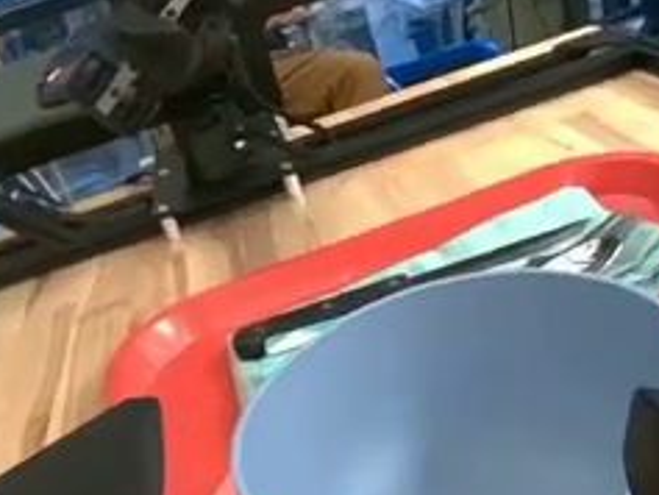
For this image, is the camera closer to pixel (23, 62) or not, when compared with pixel (610, 332)?
[A] Yes
[B] No
Answer: B
Pixel (576, 98): more than 40 cm from the lens or not?
[A] Yes
[B] No
Answer: A
Of the two, pixel (321, 318) and pixel (159, 282), which one is farther back?
[A] pixel (159, 282)
[B] pixel (321, 318)
Answer: A
Do you think pixel (145, 296) or pixel (145, 404) is closer to the camera?
[A] pixel (145, 404)
[B] pixel (145, 296)
Answer: A
Q: distance between pixel (145, 404) and pixel (576, 98)?
[A] 30.8 cm
[B] 46.6 cm
[C] 70.4 cm
[D] 20.4 cm
Answer: C
Using depth, how far is pixel (23, 62) from pixel (610, 332)?
[A] 221.8 cm
[B] 135.2 cm
Answer: B
